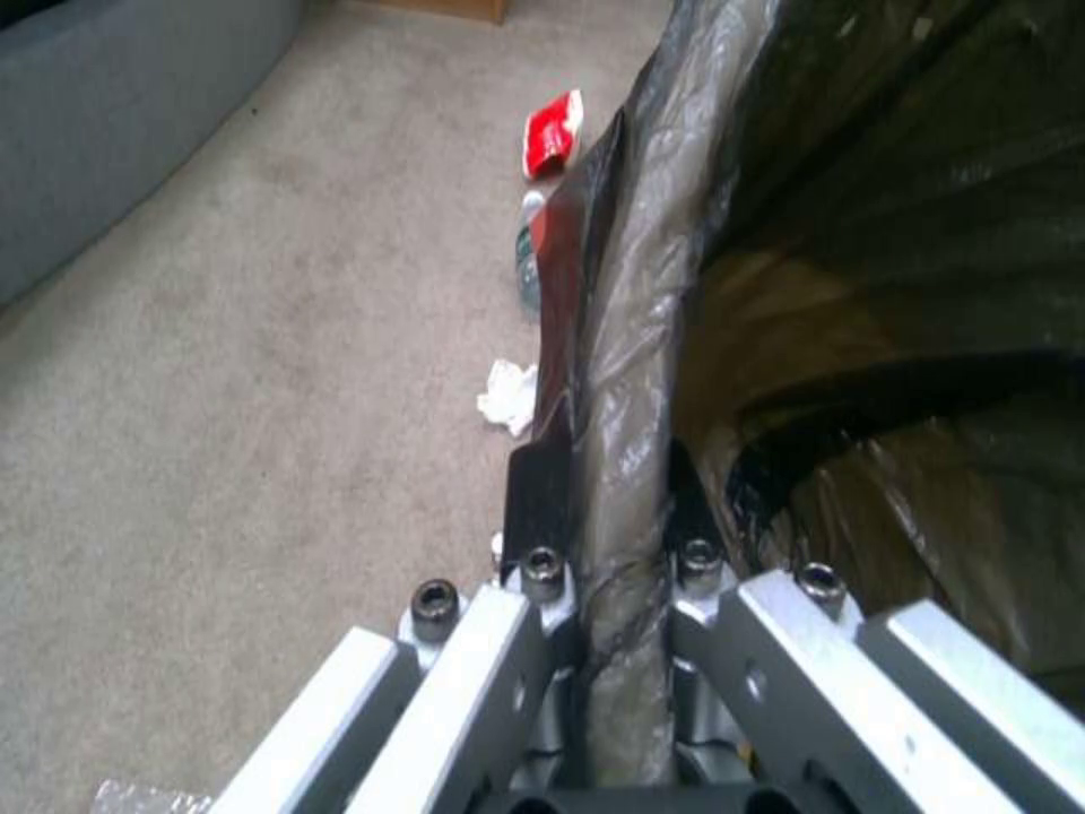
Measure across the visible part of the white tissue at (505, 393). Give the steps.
True size ≈ 7.1 cm
Edge pixels: (502, 426), (509, 362)
Apparent size = √((509 − 502)² + (426 − 362)²) = 64 px
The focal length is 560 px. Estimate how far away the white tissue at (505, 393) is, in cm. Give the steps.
Distance from the camera = focal length × true size / apparent size = 560 × 7.1 / 64 = 62.1 cm
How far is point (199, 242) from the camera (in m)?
0.72
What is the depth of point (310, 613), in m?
0.47
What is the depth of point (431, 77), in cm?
106.5
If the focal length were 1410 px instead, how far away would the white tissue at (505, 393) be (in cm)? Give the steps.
Distance from the camera = focal length × true size / apparent size = 1410 × 7.1 / 64 = 156.4 cm
